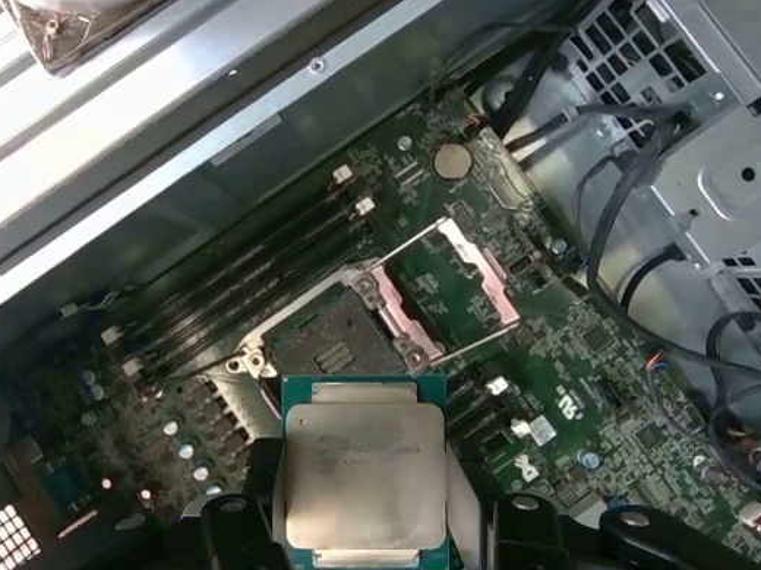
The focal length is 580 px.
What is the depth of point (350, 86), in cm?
23.3
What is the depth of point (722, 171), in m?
0.235
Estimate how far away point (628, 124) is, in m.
0.318
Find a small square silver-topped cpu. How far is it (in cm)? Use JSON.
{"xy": [366, 462], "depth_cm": 15.4}
